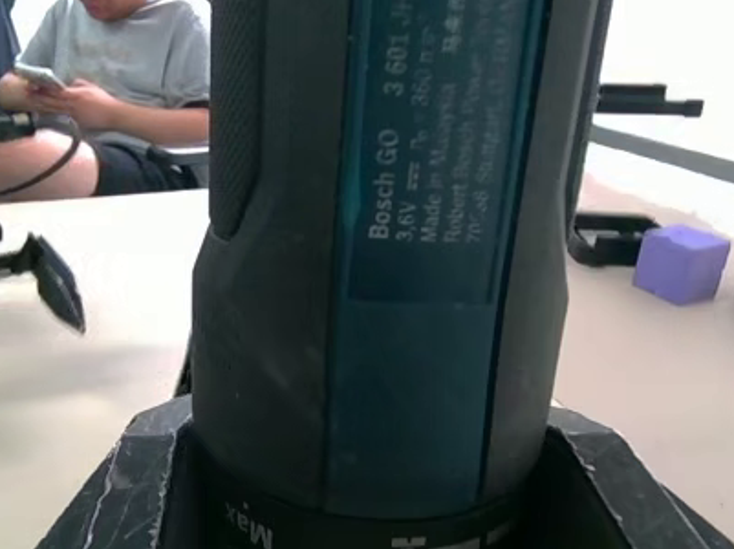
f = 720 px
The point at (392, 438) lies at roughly 2.5 inches from the camera.
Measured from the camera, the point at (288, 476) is 2.6 inches away.
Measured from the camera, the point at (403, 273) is 2.4 inches away.
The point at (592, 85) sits 2.6 inches from the camera.
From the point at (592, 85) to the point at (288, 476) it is 1.7 inches.
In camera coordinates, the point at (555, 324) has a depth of 2.7 inches.
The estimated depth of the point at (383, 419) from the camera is 2.5 inches.
